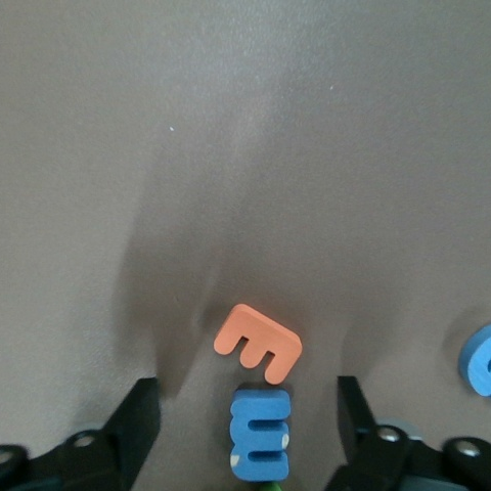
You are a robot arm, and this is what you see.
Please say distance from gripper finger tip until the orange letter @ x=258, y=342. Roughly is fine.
3 centimetres

